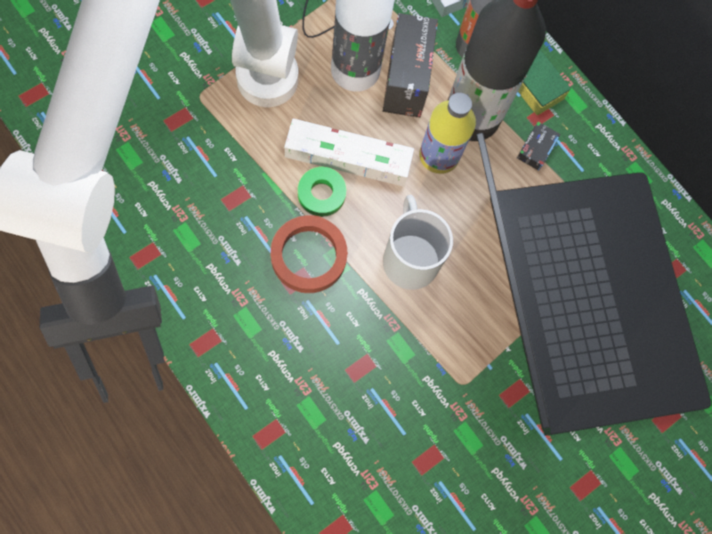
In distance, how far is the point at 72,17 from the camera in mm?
1237

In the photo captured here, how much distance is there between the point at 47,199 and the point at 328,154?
0.560m

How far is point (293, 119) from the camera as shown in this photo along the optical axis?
3.842ft

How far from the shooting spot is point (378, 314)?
113.7cm

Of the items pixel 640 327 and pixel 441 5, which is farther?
pixel 441 5

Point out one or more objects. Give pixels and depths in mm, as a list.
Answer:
- sponge (543,85): 1223 mm

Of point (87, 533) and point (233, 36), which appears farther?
point (87, 533)

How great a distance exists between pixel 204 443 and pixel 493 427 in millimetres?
782

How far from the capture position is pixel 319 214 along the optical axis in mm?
1162

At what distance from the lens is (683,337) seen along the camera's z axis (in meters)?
1.144

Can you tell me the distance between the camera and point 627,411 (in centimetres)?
110.7

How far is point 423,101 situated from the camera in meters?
1.179

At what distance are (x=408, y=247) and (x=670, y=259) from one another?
1.251ft

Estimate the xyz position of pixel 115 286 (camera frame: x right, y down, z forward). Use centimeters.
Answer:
(-22.2, 1.8, 74.9)

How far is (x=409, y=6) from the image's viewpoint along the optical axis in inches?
50.59

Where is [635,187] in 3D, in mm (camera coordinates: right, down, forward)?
(415, -118, 1206)

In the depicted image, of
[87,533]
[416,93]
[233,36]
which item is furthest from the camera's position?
[87,533]

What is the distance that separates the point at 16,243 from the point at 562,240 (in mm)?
1204
